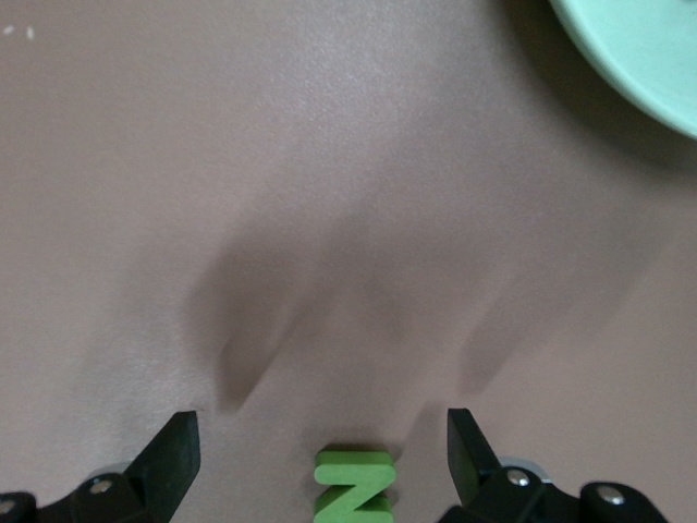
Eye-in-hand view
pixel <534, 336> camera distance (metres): 0.166
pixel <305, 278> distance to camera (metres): 0.158
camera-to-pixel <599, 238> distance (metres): 0.160
